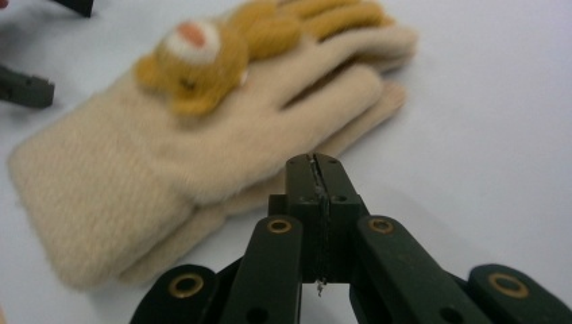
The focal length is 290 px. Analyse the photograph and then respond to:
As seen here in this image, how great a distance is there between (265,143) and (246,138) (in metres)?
0.012

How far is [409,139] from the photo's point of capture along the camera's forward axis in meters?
0.150

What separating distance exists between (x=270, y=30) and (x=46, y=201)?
0.129 meters

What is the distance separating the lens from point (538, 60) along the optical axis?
0.168 metres

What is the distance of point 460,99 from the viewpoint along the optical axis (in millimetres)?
160

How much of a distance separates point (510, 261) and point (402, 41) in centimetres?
11.8

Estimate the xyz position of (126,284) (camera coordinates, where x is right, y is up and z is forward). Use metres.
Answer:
(-0.071, -0.055, 0.130)

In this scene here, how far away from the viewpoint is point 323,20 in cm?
16.4

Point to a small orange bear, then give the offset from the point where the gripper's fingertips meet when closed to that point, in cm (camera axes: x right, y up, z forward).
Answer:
(194, 57), offset (-4.9, 5.2, 1.6)

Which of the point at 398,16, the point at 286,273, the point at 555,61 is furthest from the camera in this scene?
the point at 398,16

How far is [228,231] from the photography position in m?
0.138

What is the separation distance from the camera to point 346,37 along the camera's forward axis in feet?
0.501

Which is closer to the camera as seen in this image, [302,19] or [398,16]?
[302,19]

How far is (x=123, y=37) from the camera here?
0.220m

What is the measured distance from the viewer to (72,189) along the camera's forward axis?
0.417ft

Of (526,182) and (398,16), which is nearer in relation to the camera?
(526,182)

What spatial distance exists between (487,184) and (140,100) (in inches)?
6.75

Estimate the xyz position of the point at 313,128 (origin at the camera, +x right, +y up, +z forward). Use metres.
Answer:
(0.012, 0.014, 0.128)
